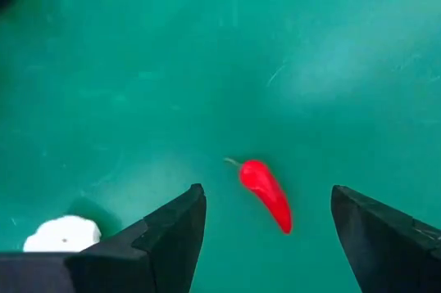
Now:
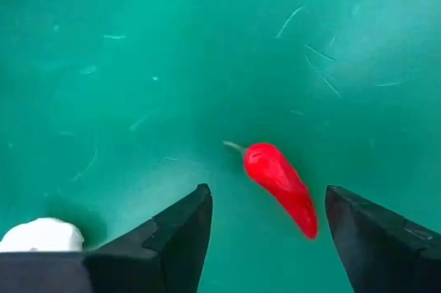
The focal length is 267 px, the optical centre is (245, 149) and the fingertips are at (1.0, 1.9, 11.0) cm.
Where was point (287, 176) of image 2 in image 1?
[271, 184]
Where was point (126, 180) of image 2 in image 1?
[142, 185]
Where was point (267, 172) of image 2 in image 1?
[256, 182]
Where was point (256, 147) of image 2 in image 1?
[249, 163]
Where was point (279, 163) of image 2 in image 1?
[265, 175]
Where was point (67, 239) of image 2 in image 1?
[90, 233]
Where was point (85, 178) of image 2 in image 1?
[106, 182]
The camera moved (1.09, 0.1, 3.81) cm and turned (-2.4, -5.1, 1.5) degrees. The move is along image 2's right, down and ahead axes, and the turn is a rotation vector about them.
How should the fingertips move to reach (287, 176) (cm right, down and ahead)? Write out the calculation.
Match in image 1: (271, 184)
Lens distortion: small
Corrected for the turn = (271, 184) rotated by (2.4, 5.1, -1.5) degrees = (296, 172)
Shift in x = 296 − 287 = 9 px, too small to triangulate
Depth ≈ 11.0 cm
Right of the camera = (x − centre x) × depth ÷ focal length = (287 − 245) × 11.0 ÷ 267 = 1.7 cm
Down from the camera = (y − centre y) × depth ÷ focal length = (176 − 149) × 11.0 ÷ 267 = 1.1 cm
From the fingertips = (right, down, depth) − fingertips = (1.7, 1.1, 11.0) − (1.0, 1.9, 11.0) = (0.7, -0.8, 0.0) cm
Would the fingertips close on that exact spot? yes
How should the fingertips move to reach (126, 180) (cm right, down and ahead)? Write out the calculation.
Match in image 1: (142, 185)
Lens distortion: small
Corrected for the turn = (142, 185) rotated by (2.4, 5.1, -1.5) degrees = (170, 175)
Shift in x = 170 − 126 = 44 px
Pixels from centre = 170 − 245 = -75 px
Depth = (focal length × move right − pixels from centre × move ahead) ÷ shift = (267 × 1.09 − (-75) × 3.81) ÷ 44 = (291.03 − (-285.75)) ÷ 44 = 576.78 ÷ 44 = 13.1 cm
Right of the camera = (x − centre x) × depth ÷ focal length = (126 − 245) × 13.1 ÷ 267 = -5.8 cm
Down from the camera = (y − centre y) × depth ÷ focal length = (180 − 149) × 13.1 ÷ 267 = 1.5 cm
From the fingertips = (right, down, depth) − fingertips = (-5.8, 1.5, 13.1) − (1.0, 1.9, 11.0) = (-6.8, -0.4, 2.1) cm
Would the fingertips close on that exact spot? no
